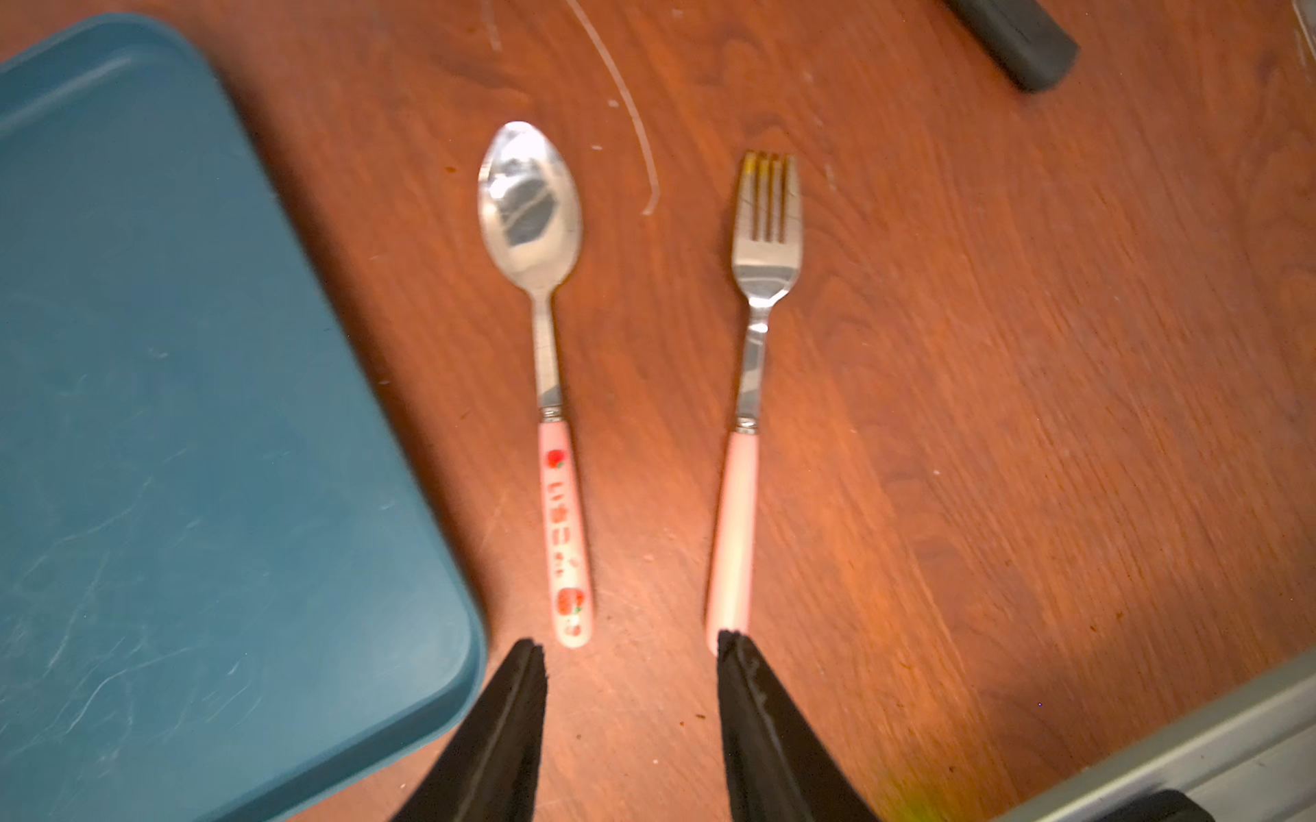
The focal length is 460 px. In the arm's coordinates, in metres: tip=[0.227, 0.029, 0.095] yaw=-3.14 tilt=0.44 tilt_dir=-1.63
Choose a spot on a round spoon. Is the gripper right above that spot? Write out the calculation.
Round spoon: at (528, 186)
Going straight down, the gripper lands at: (633, 535)
Offset right in the image: about -0.040 m
Offset up in the image: about 0.121 m
Image right, in the arm's axes = (cos(yaw), sin(yaw)) = (cos(-3.14), sin(-3.14)) = (-1.000, -0.002)
Image up, in the arm's axes = (-sin(yaw), cos(yaw)) = (0.002, -1.000)
Move = offset right * image right + offset up * image up = -0.040 * (-1.000, -0.002) + 0.121 * (0.002, -1.000) = (0.040, -0.121) m
Goal = tip + move = (0.227, 0.029) + (0.040, -0.121) = (0.267, -0.092) m
Length of the move = sqrt(0.040^2 + (-0.121)^2) = 0.127 m
Lined up (within 0.02 m)? 0.127 >= 0.02, so no
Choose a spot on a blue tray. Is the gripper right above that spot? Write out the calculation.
Blue tray: at (244, 631)
Going straight down, the gripper lands at: (633, 535)
Offset right in the image: about -0.150 m
Offset up in the image: about -0.035 m
Image right, in the arm's axes = (cos(yaw), sin(yaw)) = (cos(-3.14), sin(-3.14)) = (-1.000, -0.002)
Image up, in the arm's axes = (-sin(yaw), cos(yaw)) = (0.002, -1.000)
Move = offset right * image right + offset up * image up = -0.150 * (-1.000, -0.002) + (-0.035) * (0.002, -1.000) = (0.150, 0.035) m
Goal = tip + move = (0.227, 0.029) + (0.150, 0.035) = (0.377, 0.064) m
Length of the move = sqrt(0.150^2 + 0.035^2) = 0.154 m
Lined up (within 0.02 m)? 0.154 >= 0.02, so no
